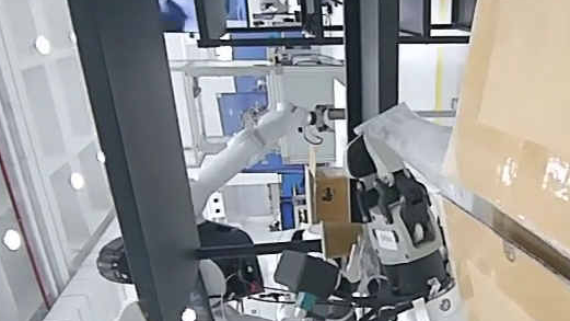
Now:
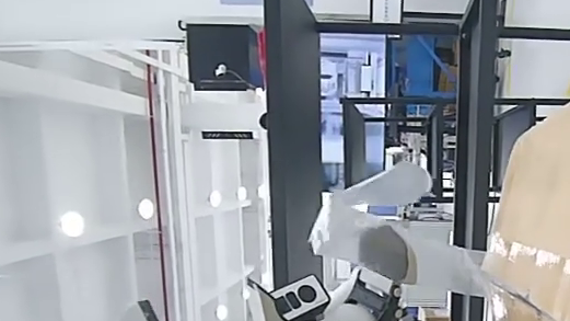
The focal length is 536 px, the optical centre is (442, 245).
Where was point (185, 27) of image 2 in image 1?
out of view
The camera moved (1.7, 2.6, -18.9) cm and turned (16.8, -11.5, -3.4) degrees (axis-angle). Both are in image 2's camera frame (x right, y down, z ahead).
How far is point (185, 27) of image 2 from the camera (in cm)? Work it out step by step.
Match in image 1: out of view, so can't triangulate
Depth ≈ 367.9 cm
